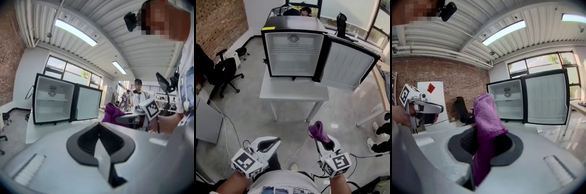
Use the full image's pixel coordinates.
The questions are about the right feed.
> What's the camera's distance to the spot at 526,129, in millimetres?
Roughly 427 millimetres.
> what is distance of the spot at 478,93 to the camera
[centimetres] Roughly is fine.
Its depth is about 248 centimetres.
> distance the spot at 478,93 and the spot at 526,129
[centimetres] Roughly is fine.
Roughly 224 centimetres.
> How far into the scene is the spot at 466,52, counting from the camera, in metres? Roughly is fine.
1.76 metres.
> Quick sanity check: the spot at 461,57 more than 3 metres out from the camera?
no
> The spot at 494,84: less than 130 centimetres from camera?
yes
